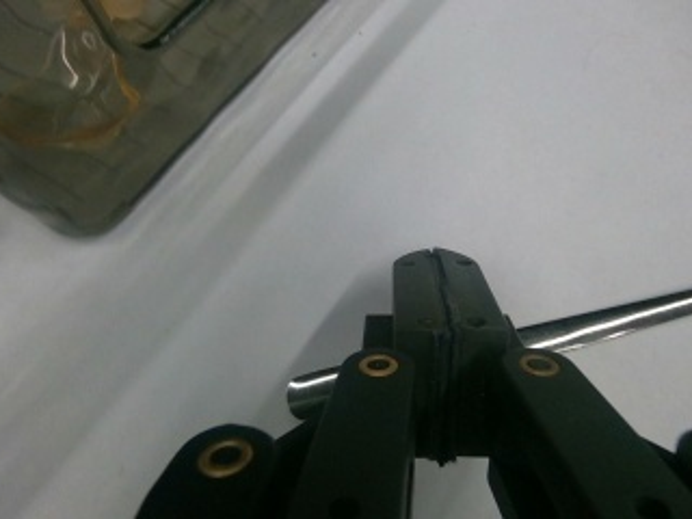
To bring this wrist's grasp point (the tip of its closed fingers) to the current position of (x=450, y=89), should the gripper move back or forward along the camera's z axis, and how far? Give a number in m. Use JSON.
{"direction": "forward", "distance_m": 0.024}

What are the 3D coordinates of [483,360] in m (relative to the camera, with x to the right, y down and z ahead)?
(0.022, 0.016, 0.073)

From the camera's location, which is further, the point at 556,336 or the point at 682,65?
the point at 682,65

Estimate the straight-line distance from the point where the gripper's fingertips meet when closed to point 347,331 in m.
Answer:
0.022

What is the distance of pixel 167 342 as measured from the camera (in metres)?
0.114

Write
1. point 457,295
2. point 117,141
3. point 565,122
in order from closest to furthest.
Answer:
point 457,295 < point 117,141 < point 565,122

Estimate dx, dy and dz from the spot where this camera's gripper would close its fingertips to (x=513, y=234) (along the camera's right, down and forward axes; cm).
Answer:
(2.4, -1.4, 0.8)

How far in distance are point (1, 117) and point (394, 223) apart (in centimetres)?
8.2

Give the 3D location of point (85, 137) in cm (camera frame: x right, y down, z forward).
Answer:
(-5.3, -2.5, 10.1)

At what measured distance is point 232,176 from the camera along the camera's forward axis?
0.128 metres

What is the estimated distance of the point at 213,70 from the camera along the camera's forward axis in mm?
122

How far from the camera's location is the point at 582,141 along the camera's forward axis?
129mm

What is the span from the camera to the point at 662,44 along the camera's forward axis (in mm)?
140

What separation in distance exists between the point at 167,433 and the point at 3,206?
7.3 centimetres

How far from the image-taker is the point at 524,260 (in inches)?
4.63

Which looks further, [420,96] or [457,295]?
[420,96]

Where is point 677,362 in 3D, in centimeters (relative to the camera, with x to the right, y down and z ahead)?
(8.1, 2.5, 10.7)

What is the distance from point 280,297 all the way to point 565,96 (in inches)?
3.99

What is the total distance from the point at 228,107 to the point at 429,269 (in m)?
0.079

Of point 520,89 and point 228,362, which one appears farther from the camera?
point 520,89

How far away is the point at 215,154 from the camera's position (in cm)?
13.1

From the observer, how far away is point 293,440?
0.063 metres

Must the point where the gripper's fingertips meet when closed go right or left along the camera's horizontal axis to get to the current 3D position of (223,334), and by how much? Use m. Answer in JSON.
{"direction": "left", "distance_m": 0.049}

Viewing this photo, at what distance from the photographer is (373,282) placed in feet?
0.385

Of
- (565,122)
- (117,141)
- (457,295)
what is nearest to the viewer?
(457,295)

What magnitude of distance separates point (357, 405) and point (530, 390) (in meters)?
0.024
